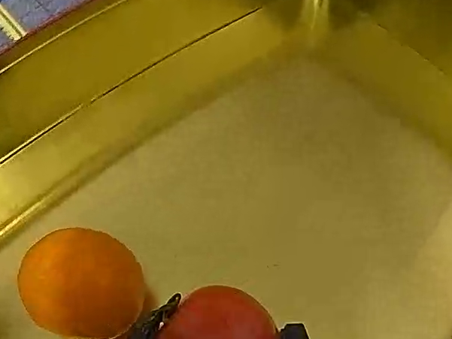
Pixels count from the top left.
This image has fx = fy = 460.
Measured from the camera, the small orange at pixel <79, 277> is 12.1 cm away.
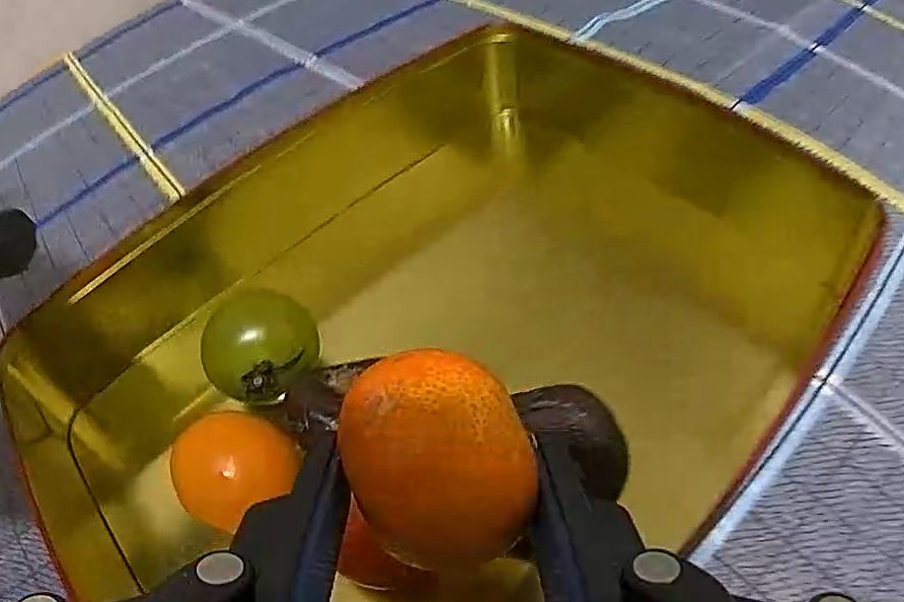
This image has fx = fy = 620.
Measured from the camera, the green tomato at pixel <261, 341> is 17.4 cm away.
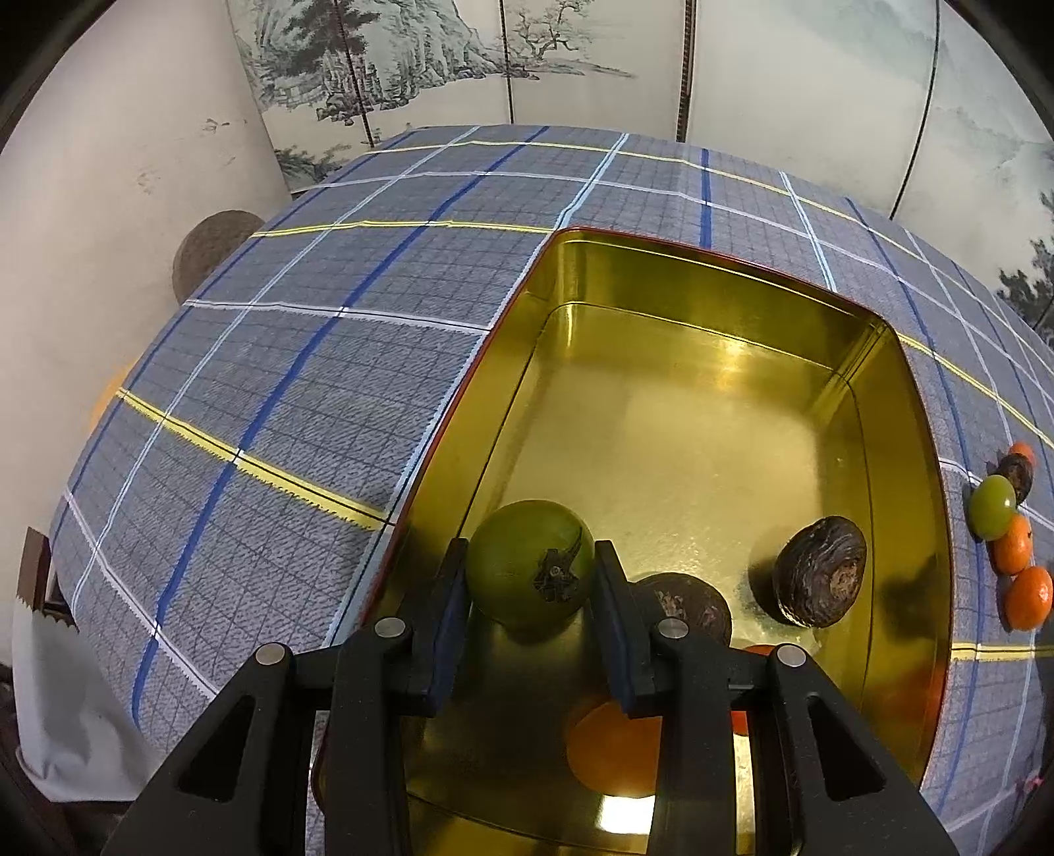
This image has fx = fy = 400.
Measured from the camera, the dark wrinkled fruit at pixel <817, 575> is 10.2 cm away.
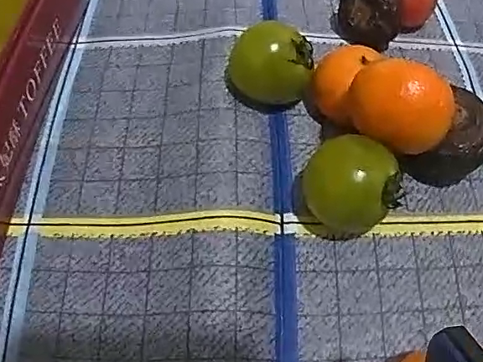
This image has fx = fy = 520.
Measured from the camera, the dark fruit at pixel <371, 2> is 23.3 cm away.
